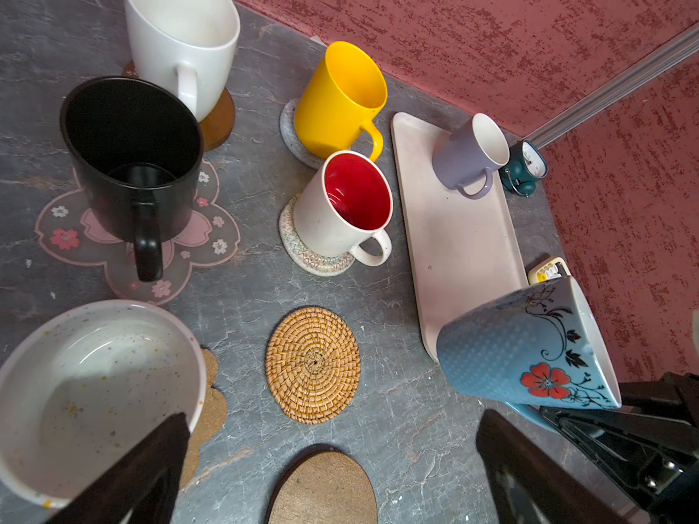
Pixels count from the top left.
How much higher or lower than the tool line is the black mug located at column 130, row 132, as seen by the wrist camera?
Estimate: 7 cm up.
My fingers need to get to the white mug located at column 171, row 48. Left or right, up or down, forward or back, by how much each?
12 cm to the left, 12 cm up and 20 cm forward.
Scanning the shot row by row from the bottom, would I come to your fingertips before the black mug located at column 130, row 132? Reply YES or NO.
YES.
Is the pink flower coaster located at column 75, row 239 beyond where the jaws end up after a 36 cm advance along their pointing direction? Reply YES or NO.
NO
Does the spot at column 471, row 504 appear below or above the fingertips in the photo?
In the photo, the spot at column 471, row 504 is below the fingertips.
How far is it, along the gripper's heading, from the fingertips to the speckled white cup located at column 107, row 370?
About 10 cm, forward only.
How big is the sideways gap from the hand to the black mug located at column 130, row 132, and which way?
16 cm to the left, roughly.
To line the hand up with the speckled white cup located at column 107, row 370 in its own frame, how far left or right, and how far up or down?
You'd move 17 cm to the left and 8 cm down.
